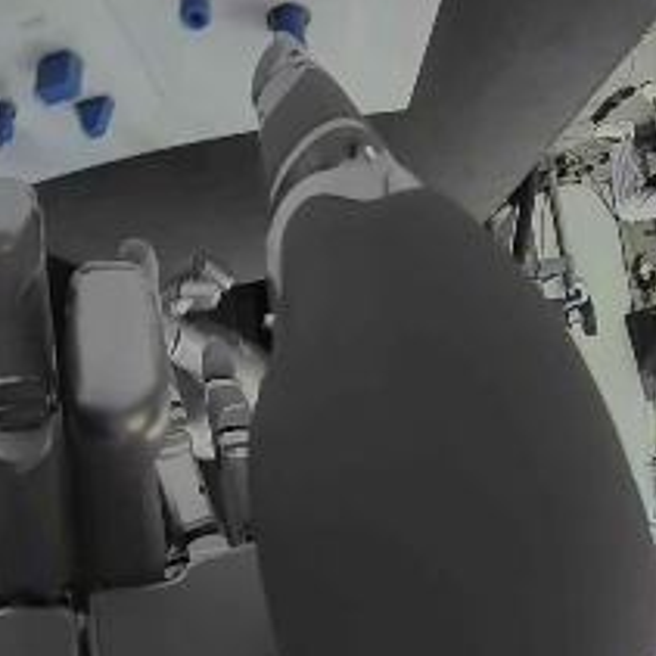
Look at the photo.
Find the distance between the spot at pixel (107, 240) and the camera. Answer in mm.
About 446 mm.

Where along the depth axis is the spot at pixel (586, 181), counting from the camera? Answer in mm.
About 3071 mm.

Estimate the distance that separates the spot at pixel (595, 20) and the spot at pixel (604, 331). Answer in mm.
About 3411 mm.

Looking at this photo, would you say the spot at pixel (94, 38) is nearer to the camera than the spot at pixel (645, 160)?
Yes.

